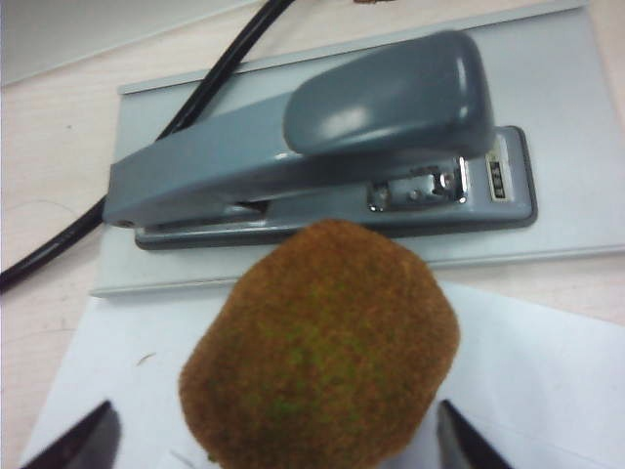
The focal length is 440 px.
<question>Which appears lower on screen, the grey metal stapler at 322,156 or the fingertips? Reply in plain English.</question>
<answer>In the image, the fingertips appear lower than the grey metal stapler at 322,156.</answer>
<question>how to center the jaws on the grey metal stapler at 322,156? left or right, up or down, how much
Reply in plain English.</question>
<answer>Move 0.9 cm right and 4.2 cm up.</answer>
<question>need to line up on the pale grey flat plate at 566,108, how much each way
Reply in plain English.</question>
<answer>I'd say 8.7 cm right and 4.1 cm up.</answer>
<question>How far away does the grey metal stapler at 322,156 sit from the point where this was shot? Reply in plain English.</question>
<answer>Looks like 10.5 cm.</answer>
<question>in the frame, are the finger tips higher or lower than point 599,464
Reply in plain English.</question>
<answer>The finger tips are higher in the frame.</answer>
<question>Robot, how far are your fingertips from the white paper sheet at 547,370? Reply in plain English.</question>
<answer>About 7.9 cm.</answer>
